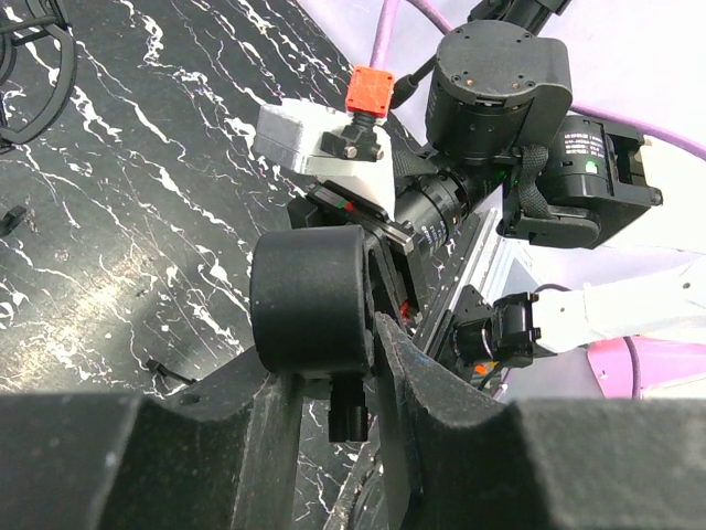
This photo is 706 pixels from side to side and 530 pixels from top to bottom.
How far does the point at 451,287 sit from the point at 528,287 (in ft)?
0.726

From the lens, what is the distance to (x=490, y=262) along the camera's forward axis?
759 millimetres

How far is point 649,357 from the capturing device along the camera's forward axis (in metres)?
0.781

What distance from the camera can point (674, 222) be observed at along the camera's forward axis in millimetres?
275

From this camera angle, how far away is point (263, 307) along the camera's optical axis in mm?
81

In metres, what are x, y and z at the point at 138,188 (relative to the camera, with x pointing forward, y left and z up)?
(0.433, 0.208, 0.081)

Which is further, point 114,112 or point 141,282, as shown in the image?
point 114,112

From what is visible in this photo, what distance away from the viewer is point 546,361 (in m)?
0.770

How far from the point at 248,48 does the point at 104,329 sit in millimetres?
406

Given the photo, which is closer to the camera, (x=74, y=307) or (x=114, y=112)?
(x=74, y=307)

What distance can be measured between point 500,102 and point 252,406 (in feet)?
0.646

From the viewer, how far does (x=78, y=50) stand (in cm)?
43.7

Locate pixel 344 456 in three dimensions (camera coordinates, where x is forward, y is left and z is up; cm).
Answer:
(48.3, 0.0, -21.0)

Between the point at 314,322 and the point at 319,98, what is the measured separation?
599 millimetres

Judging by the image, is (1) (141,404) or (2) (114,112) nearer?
(1) (141,404)

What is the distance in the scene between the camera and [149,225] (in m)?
0.429

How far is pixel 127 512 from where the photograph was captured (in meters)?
0.033

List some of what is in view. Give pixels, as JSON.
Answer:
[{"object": "stubby black barrel", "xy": [310, 293]}]
